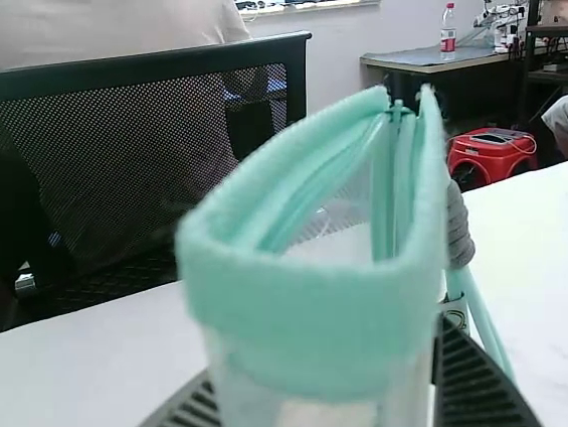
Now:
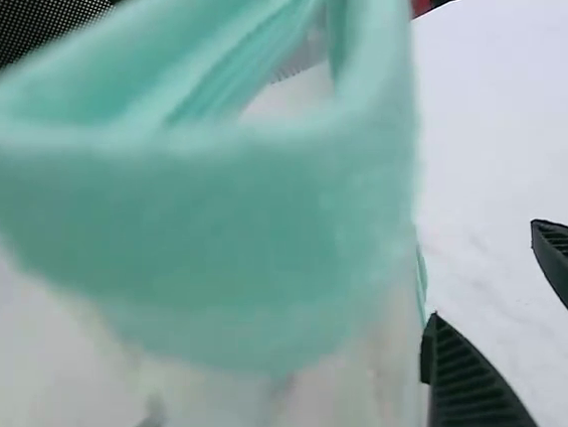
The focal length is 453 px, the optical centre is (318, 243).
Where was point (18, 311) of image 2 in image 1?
[157, 358]
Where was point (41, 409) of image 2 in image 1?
out of view
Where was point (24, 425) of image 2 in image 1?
out of view
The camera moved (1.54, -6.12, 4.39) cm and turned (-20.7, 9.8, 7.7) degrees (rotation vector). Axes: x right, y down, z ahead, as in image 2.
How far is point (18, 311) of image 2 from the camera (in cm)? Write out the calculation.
Same point in image 1: (157, 358)
Lens distortion: small
With the camera's turn undone = (157, 358) rotated by (20.7, -9.8, -7.7) degrees = (77, 221)
Parallax in y = 221 - 311 = -90 px
Pixels from centre = 221 - 243 = -22 px
Depth = (focal length × move down - pixels from centre × move ahead) / parallax = (453 × (-6.12) - (-22) × 4.39) / (-90) = (-2772.36 - (-96.58)) / (-90) = -2675.78 / (-90) = 29.7 cm
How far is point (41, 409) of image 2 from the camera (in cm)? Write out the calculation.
Same point in image 1: out of view, so can't triangulate
Depth by eye ≈ 25.3 cm
